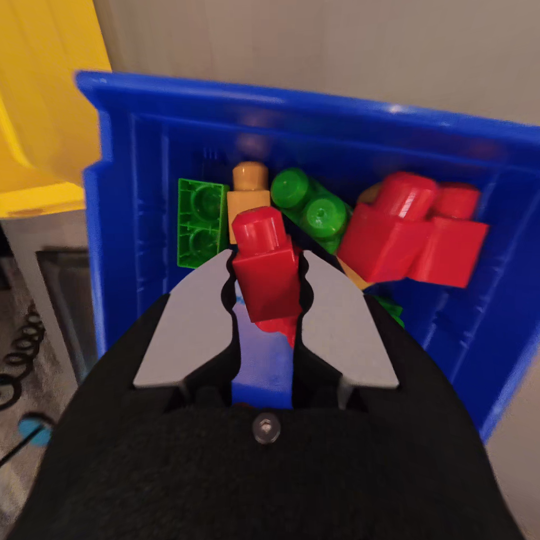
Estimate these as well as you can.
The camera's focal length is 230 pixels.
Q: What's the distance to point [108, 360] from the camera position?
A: Approximately 67 millimetres
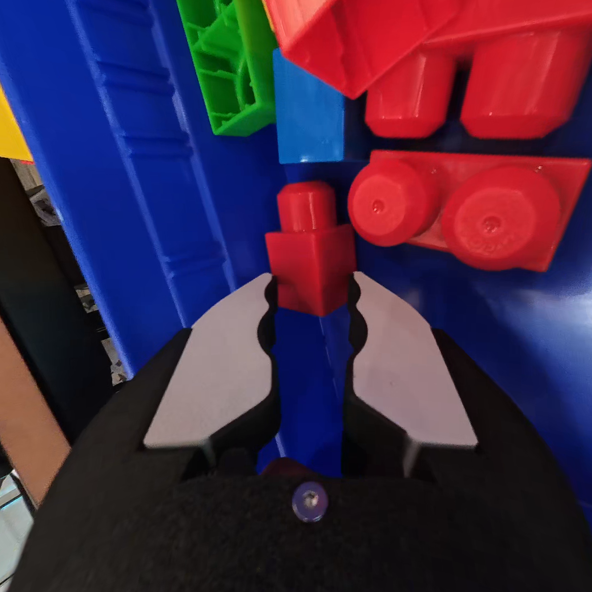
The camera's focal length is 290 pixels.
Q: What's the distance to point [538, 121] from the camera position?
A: Approximately 67 millimetres
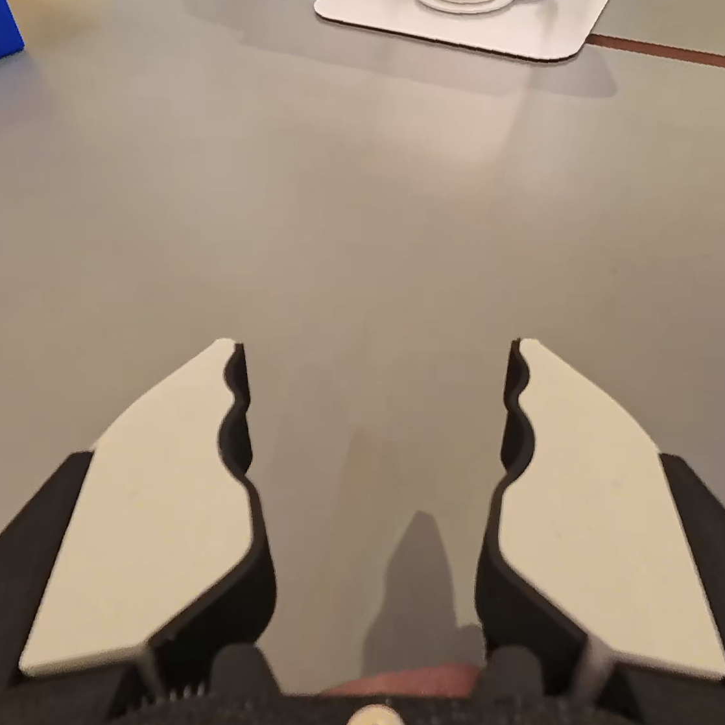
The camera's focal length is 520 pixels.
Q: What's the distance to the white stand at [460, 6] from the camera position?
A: Approximately 434 millimetres
